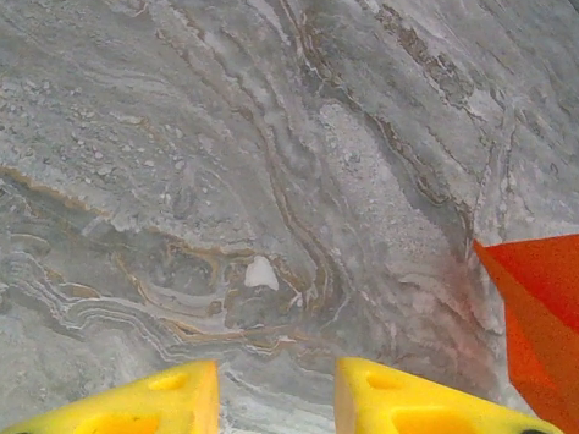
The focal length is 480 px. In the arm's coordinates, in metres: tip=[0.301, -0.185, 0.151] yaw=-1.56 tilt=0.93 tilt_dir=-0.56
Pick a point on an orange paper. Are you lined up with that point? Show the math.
Orange paper: at (569, 369)
Spot straight below the gripper: (84, 368)
Gap right in the image ~ 0.261 m
Gap up in the image ~ -0.005 m
Image right, in the arm's axes = (cos(yaw), sin(yaw)) = (cos(-1.56), sin(-1.56)) = (0.011, -1.000)
Image up, in the arm's axes = (-sin(yaw), cos(yaw)) = (1.000, 0.011)
Move = gap right * image right + gap up * image up = 0.261 * (0.011, -1.000) + (-0.005) * (1.000, 0.011) = (-0.002, -0.261) m
New position = tip + move = (0.301, -0.185) + (-0.002, -0.261) = (0.299, -0.446) m
Length of the move = sqrt((-0.002)**2 + (-0.261)**2) = 0.261 m
Lined up (within 0.02 m)? 0.261 >= 0.02, so no
